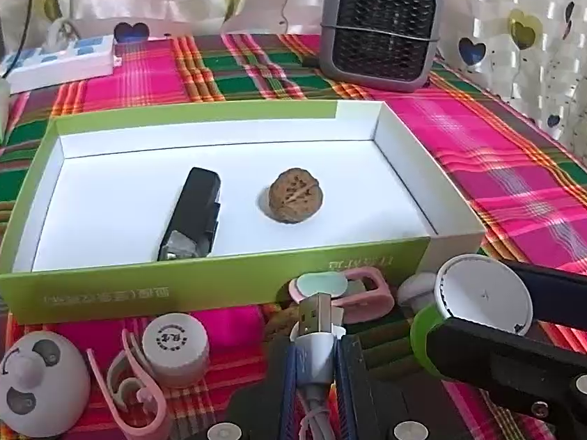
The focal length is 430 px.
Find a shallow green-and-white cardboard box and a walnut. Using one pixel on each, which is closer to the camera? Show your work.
Shallow green-and-white cardboard box: pixel (209, 282), depth ~ 18.1 cm
Walnut: pixel (294, 195), depth ~ 23.2 cm
Depths: 18.1 < 23.2
Closer to the camera: shallow green-and-white cardboard box
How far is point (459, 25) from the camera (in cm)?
56.7
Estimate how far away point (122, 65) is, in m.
0.413
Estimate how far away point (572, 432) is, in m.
0.076
